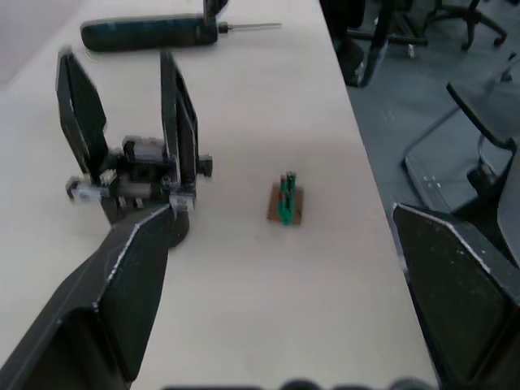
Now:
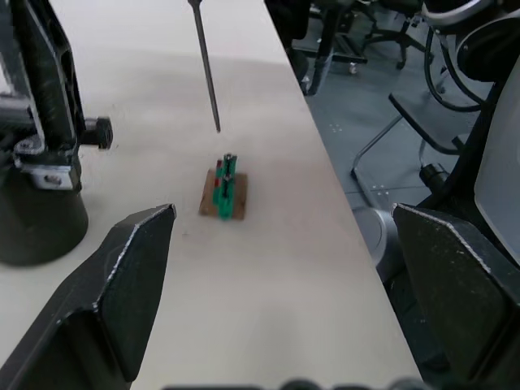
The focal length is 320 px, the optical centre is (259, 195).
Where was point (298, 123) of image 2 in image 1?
[348, 141]
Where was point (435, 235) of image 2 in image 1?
on the gripper
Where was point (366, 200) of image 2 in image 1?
[415, 191]
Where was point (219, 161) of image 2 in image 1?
[283, 178]
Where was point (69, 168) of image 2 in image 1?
[192, 195]
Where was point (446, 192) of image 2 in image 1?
[493, 194]
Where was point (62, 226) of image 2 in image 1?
[178, 229]
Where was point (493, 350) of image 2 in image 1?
on the gripper
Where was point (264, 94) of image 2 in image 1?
[319, 112]
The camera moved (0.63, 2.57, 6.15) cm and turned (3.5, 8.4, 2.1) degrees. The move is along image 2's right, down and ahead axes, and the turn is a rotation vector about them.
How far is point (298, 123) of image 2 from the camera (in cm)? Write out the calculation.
In image 1: (348, 141)
Lens distortion: small
Corrected for the turn = (348, 141) rotated by (-3.5, -8.4, -2.1) degrees = (297, 160)
Parallax in y = 160 - 123 = 37 px
Pixels from centre = 160 - 195 = -35 px
Depth = (focal length × move down - pixels from centre × move ahead) / parallax = (320 × 2.57 - (-35) × 6.15) / 37 = (822.4 - (-215.25)) / 37 = 1037.65 / 37 = 28.0 cm
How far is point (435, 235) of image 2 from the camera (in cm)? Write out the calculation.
In image 1: it moves with the camera, so can't triangulate
Depth ≈ 7.9 cm
